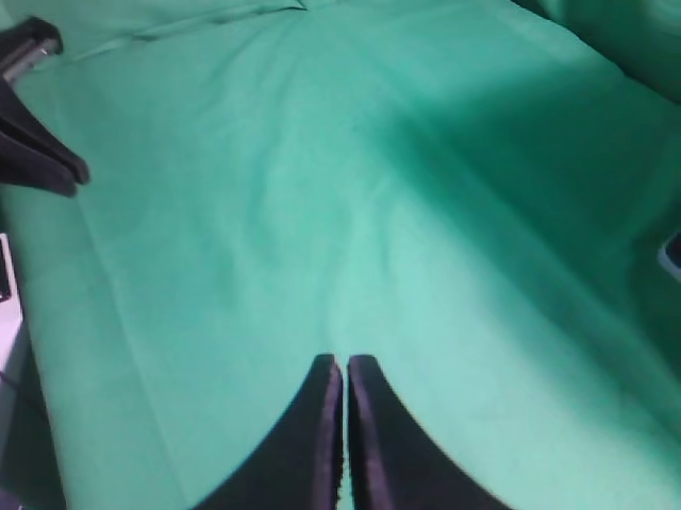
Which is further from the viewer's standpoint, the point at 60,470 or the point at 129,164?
the point at 129,164

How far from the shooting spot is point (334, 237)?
53.8 cm

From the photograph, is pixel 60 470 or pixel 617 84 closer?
pixel 60 470

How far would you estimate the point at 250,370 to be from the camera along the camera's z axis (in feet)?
1.46

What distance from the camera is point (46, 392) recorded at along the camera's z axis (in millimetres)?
436

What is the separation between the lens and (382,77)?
28.35 inches

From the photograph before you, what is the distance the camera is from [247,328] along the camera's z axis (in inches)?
18.51

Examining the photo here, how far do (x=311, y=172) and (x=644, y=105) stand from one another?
1.426 feet

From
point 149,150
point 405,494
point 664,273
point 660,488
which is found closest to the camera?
point 405,494

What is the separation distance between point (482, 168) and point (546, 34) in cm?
32.1

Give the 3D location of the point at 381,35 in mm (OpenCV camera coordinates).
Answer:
(58, -302, 790)

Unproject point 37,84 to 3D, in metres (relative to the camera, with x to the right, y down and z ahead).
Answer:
(-0.416, -0.206, 0.719)

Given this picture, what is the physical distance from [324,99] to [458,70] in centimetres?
19.5

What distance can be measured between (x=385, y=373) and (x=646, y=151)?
1.377ft

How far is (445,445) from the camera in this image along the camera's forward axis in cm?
40.0

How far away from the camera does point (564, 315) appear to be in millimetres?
474

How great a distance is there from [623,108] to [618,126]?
0.04 meters

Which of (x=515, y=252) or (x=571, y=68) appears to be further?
(x=571, y=68)

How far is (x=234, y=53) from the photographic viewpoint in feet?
2.50

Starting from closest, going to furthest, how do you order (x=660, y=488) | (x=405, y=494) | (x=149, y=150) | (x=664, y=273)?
(x=405, y=494) < (x=660, y=488) < (x=664, y=273) < (x=149, y=150)

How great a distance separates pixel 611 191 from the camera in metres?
0.57

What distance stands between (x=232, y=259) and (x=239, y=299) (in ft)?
0.16

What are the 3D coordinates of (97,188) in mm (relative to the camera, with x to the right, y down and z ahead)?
(-275, -53, 589)
